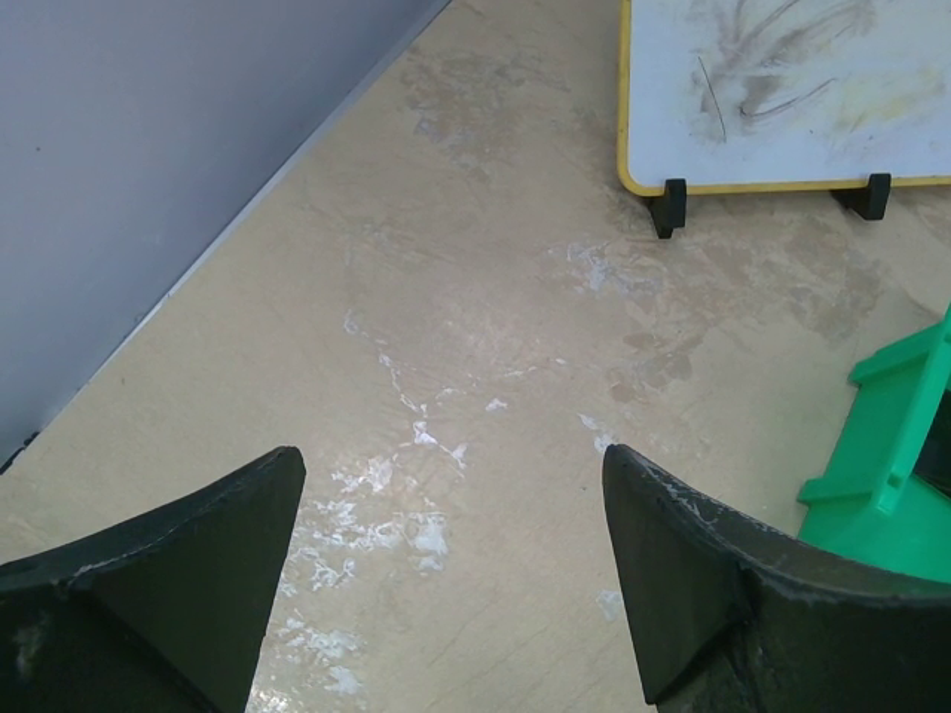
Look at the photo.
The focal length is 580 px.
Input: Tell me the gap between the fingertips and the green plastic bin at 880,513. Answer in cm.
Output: 24.4
